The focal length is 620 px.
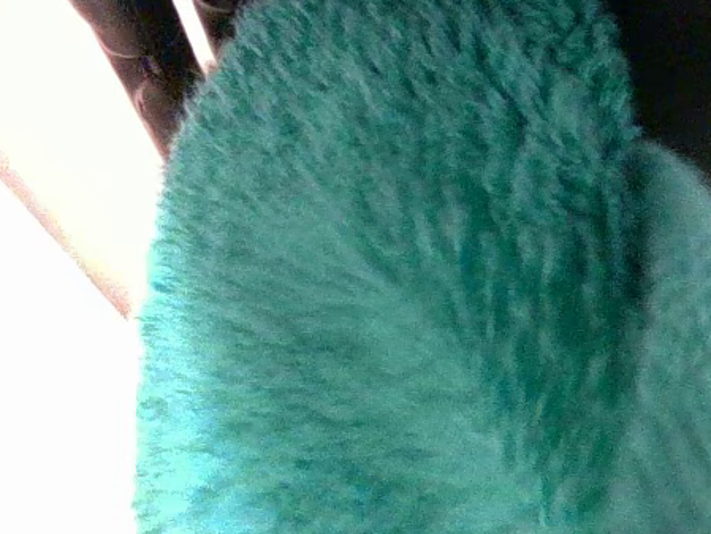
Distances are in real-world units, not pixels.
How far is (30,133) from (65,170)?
39 mm

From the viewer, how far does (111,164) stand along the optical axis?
0.496 metres

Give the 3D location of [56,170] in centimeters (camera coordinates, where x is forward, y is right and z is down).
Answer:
(50.0, -23.0, -7.5)

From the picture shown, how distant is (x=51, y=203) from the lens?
1.647 feet

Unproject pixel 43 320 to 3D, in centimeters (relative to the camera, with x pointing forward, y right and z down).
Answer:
(44.1, -20.9, 3.6)

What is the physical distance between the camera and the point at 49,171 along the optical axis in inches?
19.73

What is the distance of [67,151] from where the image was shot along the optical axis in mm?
499

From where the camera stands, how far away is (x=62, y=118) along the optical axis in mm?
498

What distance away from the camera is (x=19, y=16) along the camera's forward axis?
1.633ft

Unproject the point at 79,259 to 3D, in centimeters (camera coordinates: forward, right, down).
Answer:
(50.2, -21.2, -0.7)

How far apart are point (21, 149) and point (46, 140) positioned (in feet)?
0.070

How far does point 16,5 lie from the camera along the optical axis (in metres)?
0.497

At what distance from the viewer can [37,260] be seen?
0.479 metres

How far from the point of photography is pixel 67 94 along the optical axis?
497mm
